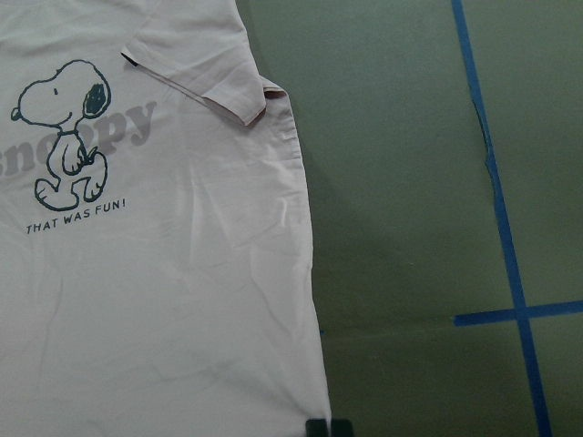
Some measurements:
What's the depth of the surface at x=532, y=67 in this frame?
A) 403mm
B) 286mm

A

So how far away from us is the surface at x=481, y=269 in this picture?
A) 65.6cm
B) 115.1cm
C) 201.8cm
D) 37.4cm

D

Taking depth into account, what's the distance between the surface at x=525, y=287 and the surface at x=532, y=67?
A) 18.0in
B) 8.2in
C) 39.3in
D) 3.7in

B

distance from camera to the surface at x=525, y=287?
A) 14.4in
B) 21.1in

A

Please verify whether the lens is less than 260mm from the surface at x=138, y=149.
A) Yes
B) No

B

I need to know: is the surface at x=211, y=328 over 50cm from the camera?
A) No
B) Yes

A

